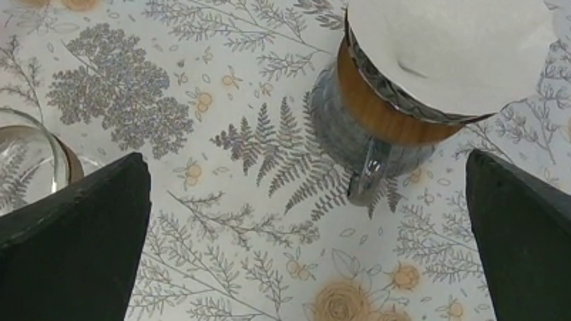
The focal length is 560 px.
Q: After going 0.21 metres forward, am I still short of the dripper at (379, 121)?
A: No
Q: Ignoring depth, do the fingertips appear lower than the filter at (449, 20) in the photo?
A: Yes
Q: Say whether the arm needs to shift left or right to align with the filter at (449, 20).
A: Right
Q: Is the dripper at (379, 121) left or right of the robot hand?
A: Right
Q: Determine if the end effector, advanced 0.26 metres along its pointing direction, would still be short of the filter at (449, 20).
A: No
